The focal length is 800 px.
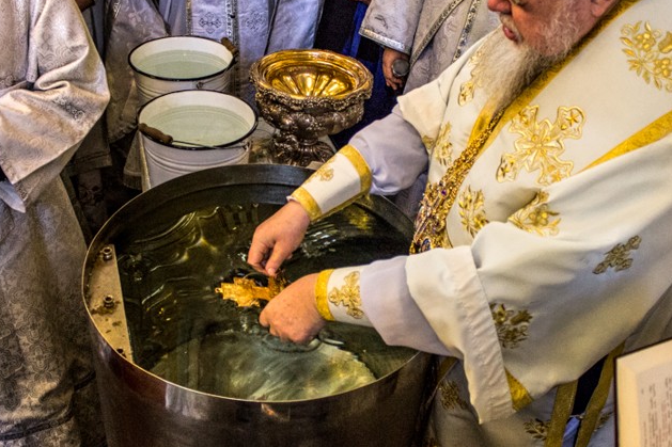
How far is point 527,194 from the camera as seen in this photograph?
56.2 inches

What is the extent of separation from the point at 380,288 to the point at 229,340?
42cm

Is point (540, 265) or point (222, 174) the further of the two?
point (222, 174)

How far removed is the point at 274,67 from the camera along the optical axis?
2.27 m

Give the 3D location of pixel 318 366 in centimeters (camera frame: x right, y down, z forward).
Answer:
(-4, 29, 164)

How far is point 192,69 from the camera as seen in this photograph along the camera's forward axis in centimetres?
260

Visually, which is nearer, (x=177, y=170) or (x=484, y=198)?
(x=484, y=198)

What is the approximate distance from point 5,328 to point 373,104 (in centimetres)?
190

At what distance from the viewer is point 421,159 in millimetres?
1872

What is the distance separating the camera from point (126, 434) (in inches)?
60.5

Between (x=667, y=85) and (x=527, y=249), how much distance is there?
1.17 feet

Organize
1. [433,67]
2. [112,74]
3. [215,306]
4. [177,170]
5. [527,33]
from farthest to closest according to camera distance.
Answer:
[112,74]
[433,67]
[177,170]
[215,306]
[527,33]

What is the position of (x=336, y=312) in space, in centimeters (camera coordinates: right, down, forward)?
(0, 16, 143)

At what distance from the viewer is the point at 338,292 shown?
1.42 metres

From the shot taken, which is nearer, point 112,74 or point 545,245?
point 545,245

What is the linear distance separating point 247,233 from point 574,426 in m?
0.84

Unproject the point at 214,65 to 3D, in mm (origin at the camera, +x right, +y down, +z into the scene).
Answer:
(-400, -519, 2602)

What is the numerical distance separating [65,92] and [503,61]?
1.07 m

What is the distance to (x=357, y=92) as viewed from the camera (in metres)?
2.11

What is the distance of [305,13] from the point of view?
344 centimetres

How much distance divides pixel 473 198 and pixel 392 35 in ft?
5.13

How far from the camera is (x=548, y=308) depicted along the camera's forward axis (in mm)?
1356

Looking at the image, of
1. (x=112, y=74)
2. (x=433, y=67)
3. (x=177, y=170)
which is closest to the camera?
(x=177, y=170)
